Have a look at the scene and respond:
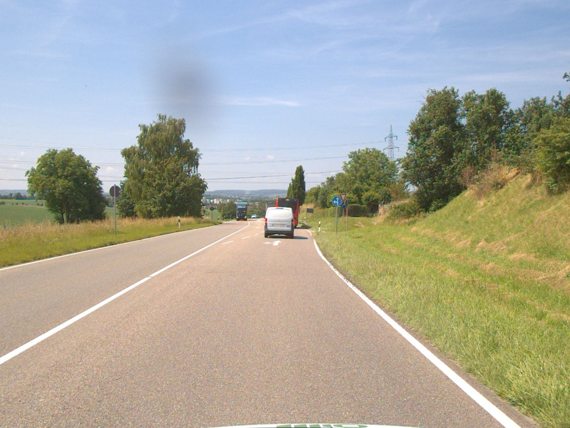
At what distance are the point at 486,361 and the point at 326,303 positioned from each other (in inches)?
172

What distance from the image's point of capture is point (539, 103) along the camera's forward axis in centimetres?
4996

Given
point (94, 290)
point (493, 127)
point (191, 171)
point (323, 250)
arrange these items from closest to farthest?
point (94, 290) → point (323, 250) → point (493, 127) → point (191, 171)

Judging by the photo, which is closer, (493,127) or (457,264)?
(457,264)

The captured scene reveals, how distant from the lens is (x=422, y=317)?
804cm

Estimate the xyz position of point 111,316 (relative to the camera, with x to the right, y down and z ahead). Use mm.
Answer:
(-2542, 1432, 8461)

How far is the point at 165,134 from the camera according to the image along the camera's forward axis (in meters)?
79.7

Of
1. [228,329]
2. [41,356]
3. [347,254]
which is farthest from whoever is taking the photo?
[347,254]

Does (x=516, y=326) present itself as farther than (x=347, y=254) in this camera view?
No

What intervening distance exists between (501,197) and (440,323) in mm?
16855

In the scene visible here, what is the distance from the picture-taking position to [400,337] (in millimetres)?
7185

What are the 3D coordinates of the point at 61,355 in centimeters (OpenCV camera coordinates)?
(-236, 142, 610)

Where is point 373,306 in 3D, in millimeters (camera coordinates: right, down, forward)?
(1491, 1471, 9640)

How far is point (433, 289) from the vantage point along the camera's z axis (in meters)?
10.4

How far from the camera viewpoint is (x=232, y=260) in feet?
60.4

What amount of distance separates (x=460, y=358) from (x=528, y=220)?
482 inches

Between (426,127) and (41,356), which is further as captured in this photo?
(426,127)

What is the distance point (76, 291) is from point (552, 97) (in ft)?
159

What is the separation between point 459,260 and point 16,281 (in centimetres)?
1223

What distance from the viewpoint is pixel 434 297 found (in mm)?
8609

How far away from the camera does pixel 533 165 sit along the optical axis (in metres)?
20.8

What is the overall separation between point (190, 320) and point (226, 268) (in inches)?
298

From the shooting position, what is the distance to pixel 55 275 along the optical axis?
1355 cm
